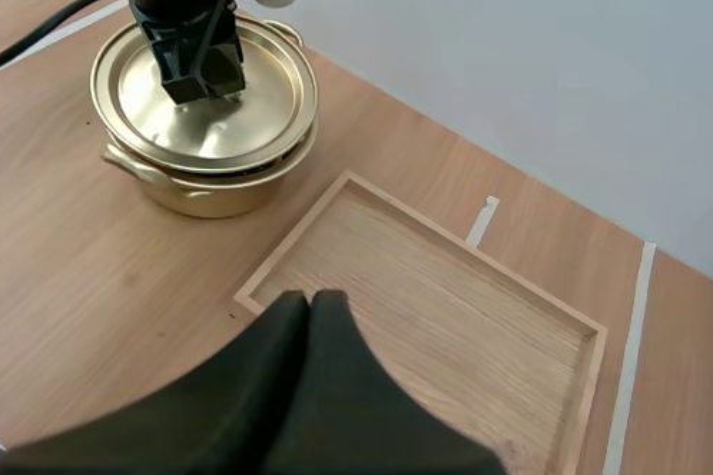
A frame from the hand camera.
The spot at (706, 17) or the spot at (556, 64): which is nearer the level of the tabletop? spot at (556, 64)
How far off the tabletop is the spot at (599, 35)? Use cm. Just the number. 17.2
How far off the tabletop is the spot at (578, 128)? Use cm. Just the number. 8.0
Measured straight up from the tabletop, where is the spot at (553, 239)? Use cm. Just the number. 0.0
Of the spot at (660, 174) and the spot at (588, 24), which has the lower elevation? spot at (660, 174)
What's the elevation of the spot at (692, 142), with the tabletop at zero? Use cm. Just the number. 12.5
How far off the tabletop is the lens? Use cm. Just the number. 38.8
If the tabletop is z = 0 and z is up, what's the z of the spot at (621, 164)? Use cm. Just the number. 6.9
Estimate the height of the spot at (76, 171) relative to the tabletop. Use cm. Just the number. 0.0
